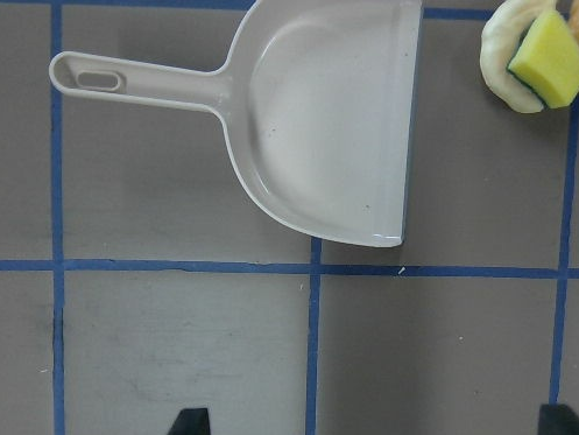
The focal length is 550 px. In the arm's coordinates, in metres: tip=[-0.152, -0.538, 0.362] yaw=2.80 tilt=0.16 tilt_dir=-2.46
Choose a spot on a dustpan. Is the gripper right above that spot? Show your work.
Dustpan: pixel (325, 130)
Spot straight below the gripper: (324, 292)
Offset right in the image ≈ 0.003 m
Offset up in the image ≈ 0.151 m
Image right, in the arm's axes = (cos(yaw), sin(yaw)) = (cos(2.80), sin(2.80)) = (-0.942, 0.335)
Image up, in the arm's axes = (-sin(yaw), cos(yaw)) = (-0.335, -0.942)
Move = offset right * image right + offset up * image up = 0.003 * (-0.942, 0.335) + 0.151 * (-0.335, -0.942) = (-0.053, -0.141) m
Target = tip + move = (-0.152, -0.538) + (-0.053, -0.141) = (-0.205, -0.679) m
Length of the move = sqrt((-0.053)^2 + (-0.141)^2) = 0.151 m
Lined up (within 0.02 m)? 0.151 >= 0.02, so no
